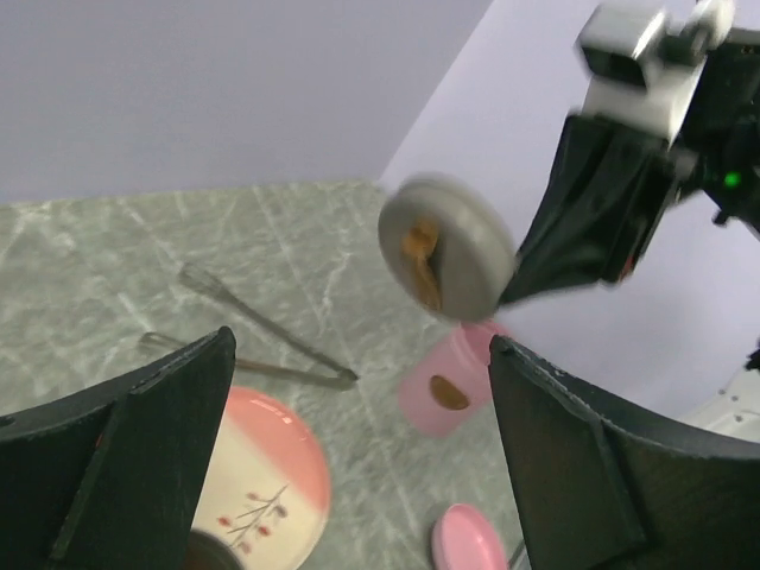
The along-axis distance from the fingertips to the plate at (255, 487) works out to 6.1 cm.
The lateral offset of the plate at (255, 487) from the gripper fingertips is 12.0 cm left.
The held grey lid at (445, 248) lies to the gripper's right.
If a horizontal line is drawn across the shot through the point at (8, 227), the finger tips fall below it.
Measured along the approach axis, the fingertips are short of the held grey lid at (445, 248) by 11.9 cm.
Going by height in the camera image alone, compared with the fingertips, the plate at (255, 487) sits lower.
